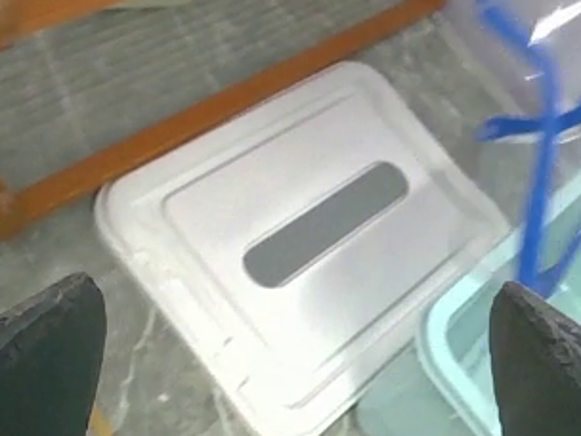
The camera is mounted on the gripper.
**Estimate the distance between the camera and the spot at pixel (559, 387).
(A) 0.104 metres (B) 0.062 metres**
(A)

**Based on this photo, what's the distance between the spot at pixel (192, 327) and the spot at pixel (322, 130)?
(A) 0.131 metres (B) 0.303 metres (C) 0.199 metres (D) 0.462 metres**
(C)

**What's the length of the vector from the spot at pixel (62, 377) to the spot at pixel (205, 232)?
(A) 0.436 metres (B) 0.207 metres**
(A)

